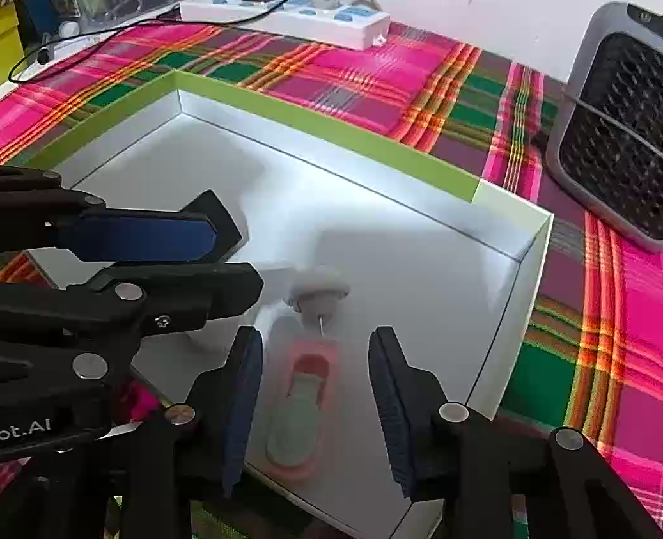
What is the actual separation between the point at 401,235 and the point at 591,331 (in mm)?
109

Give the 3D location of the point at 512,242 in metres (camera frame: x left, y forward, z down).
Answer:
(-0.088, 0.176, -0.012)

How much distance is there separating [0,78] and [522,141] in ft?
1.859

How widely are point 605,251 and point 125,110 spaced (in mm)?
308

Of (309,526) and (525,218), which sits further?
(525,218)

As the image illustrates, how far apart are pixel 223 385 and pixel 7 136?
1.065ft

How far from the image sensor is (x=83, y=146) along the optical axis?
191 mm

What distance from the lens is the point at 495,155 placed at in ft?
0.797

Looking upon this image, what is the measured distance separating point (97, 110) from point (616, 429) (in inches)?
15.56

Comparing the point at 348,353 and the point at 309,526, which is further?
the point at 348,353

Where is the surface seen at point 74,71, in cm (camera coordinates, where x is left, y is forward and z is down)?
(27.0, 31.0, -20.4)

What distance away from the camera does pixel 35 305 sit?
0.067m

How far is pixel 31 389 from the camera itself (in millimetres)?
51

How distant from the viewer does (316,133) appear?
19.8cm

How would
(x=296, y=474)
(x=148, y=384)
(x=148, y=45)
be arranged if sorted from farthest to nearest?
(x=148, y=45)
(x=148, y=384)
(x=296, y=474)

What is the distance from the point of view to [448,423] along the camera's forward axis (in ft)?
0.254

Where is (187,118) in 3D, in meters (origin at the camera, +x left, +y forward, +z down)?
(0.099, 0.243, -0.103)

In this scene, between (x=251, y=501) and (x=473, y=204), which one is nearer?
(x=251, y=501)

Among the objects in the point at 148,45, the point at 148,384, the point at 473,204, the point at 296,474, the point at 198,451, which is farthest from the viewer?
the point at 148,45

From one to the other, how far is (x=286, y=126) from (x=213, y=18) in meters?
0.295

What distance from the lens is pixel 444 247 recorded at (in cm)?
18.5

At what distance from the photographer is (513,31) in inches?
13.79

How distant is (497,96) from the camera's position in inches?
12.00
